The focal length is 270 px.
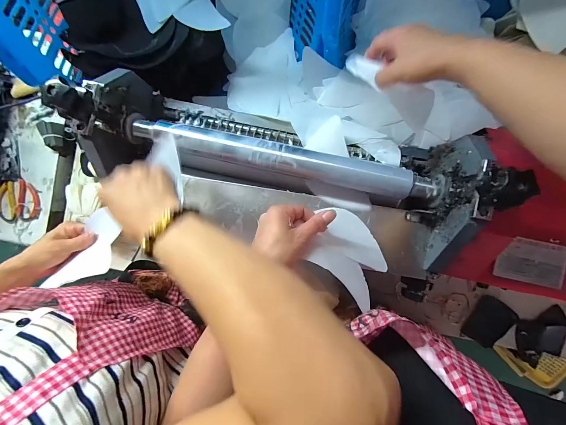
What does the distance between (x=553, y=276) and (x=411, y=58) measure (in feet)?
1.243

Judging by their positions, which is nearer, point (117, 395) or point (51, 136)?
point (117, 395)

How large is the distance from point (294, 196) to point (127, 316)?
0.285 metres

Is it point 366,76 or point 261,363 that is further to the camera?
point 366,76

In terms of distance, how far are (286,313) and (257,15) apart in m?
0.639

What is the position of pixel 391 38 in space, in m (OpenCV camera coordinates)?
(0.140, -0.223, 0.341)

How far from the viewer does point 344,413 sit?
5.24 inches

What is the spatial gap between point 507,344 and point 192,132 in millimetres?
758

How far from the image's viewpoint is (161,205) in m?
0.252

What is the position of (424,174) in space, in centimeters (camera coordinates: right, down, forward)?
(24.0, -6.5, 44.9)

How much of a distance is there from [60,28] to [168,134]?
1.214 ft

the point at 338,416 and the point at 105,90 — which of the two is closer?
the point at 338,416

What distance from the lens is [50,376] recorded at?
0.241 meters

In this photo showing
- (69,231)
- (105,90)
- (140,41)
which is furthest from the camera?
(140,41)

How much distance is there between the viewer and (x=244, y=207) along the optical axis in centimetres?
42.3

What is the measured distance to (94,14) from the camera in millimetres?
488

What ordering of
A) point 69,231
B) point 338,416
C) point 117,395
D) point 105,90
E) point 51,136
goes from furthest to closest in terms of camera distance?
1. point 51,136
2. point 69,231
3. point 105,90
4. point 117,395
5. point 338,416

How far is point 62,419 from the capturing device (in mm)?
214

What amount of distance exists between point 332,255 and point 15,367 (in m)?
0.349

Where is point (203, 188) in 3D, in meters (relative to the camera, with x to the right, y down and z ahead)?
(-0.129, -0.040, 0.433)

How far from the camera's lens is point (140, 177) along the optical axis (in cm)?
27.3

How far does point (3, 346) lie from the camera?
0.904ft

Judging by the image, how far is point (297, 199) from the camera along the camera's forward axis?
0.414m
